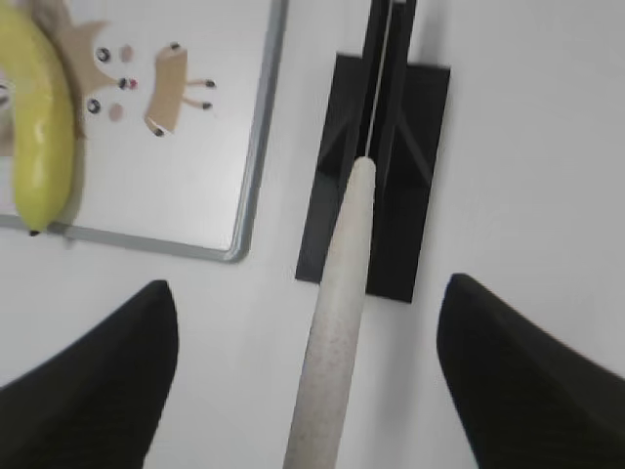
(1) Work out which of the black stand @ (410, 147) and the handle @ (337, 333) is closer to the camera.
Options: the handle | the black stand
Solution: the handle
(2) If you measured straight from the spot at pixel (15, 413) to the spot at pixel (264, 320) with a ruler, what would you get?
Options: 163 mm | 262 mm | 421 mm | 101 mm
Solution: 262 mm
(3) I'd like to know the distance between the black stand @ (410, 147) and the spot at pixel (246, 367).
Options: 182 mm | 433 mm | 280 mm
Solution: 182 mm
